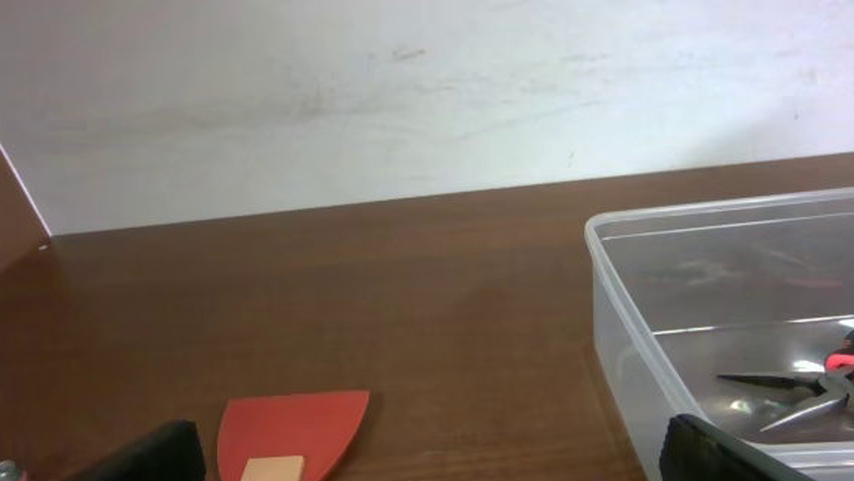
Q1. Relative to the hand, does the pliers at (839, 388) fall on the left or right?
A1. Right, that's it.

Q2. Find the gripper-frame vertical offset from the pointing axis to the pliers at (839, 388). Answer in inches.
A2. You'd move 4.4 inches down.

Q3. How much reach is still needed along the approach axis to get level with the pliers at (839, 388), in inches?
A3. Estimated 5.9 inches.

